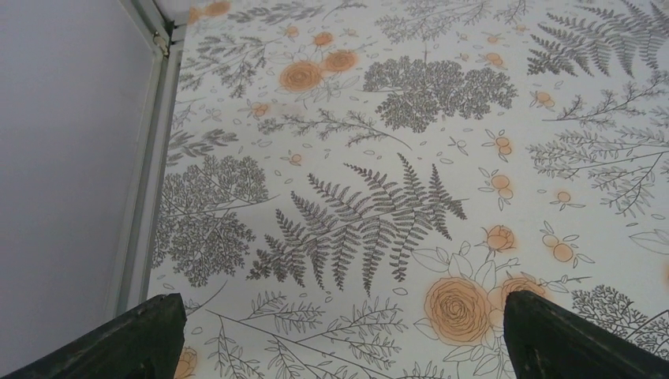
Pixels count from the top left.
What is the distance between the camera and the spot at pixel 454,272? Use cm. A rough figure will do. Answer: About 22 cm.
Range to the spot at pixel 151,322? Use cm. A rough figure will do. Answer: About 8 cm.
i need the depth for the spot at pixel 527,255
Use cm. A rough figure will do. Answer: About 22 cm.
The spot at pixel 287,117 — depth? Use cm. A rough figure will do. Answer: About 30 cm.
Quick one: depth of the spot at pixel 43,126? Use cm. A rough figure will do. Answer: About 25 cm.
